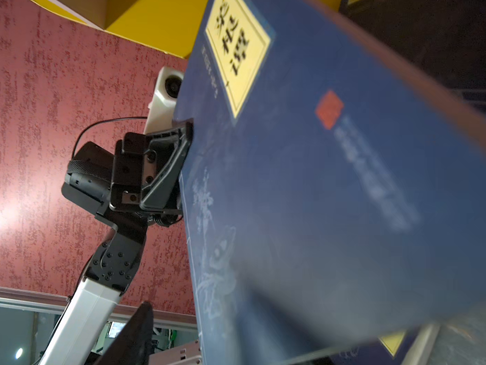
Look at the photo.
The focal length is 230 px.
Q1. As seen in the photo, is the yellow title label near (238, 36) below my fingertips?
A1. No

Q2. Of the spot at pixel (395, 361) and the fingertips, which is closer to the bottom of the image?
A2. The spot at pixel (395, 361)

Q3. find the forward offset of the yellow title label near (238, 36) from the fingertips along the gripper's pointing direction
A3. 66 mm

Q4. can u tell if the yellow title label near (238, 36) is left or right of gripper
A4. Right

